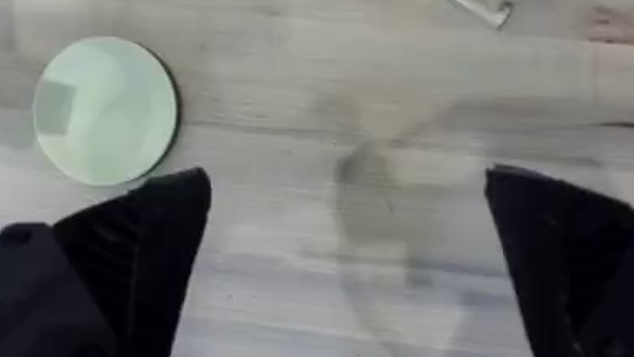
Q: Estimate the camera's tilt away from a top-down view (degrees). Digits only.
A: 8
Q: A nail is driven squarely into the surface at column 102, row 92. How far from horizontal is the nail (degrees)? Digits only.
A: 90
